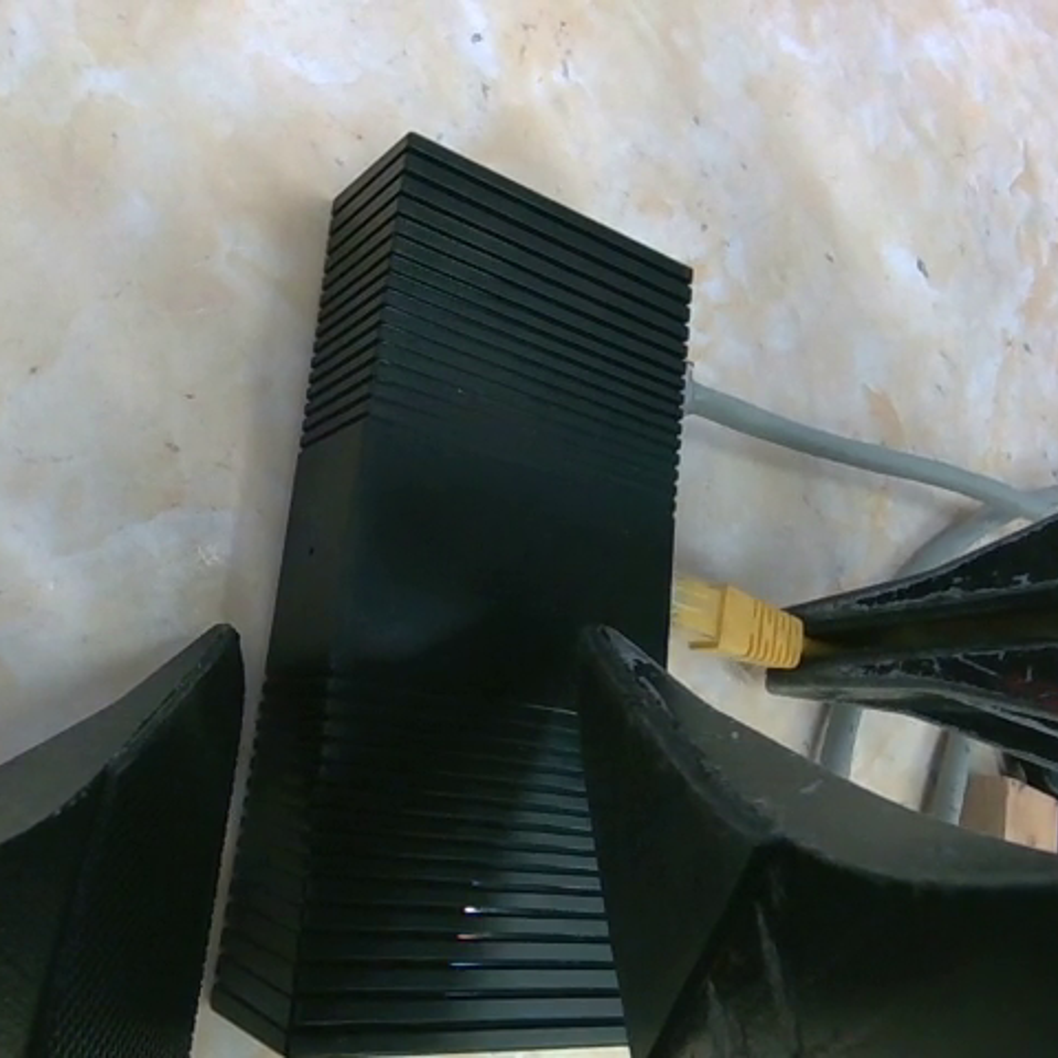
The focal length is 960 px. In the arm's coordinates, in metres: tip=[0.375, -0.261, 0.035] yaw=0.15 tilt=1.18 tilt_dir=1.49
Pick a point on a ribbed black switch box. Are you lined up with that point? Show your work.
Ribbed black switch box: at (488, 461)
Going straight down, the gripper lands at: (410, 652)
Gap right in the picture ≈ 0.009 m
Gap up in the picture ≈ 0.030 m
Picture right, in the arm's axes = (cos(yaw), sin(yaw)) = (cos(0.15), sin(0.15)) = (0.989, 0.149)
Picture up, in the arm's axes = (-sin(yaw), cos(yaw)) = (-0.149, 0.989)
Move = gap right × picture right + gap up × picture up = 0.009 × (0.989, 0.149) + 0.030 × (-0.149, 0.989) = (0.004, 0.031) m
New position = tip + move = (0.375, -0.261) + (0.004, 0.031) = (0.379, -0.230) m
Distance to move = √(0.004² + 0.031²) = 0.031 m
Lined up (within 0.02 m)? 0.031 ≥ 0.02, so no
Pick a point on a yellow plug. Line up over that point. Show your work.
Yellow plug: at (735, 627)
Going straight down, the gripper lands at: (410, 652)
Gap right in the picture ≈ 0.074 m
Gap up in the picture ≈ 0.010 m
Picture right, in the arm's axes = (cos(yaw), sin(yaw)) = (cos(0.15), sin(0.15)) = (0.989, 0.149)
Picture up, in the arm's axes = (-sin(yaw), cos(yaw)) = (-0.149, 0.989)
Move = gap right × picture right + gap up × picture up = 0.074 × (0.989, 0.149) + 0.010 × (-0.149, 0.989) = (0.072, 0.021) m
New position = tip + move = (0.375, -0.261) + (0.072, 0.021) = (0.447, -0.240) m
Distance to move = √(0.072² + 0.021²) = 0.075 m
Lined up before moving (within 0.02 m)? 0.075 ≥ 0.02, so no
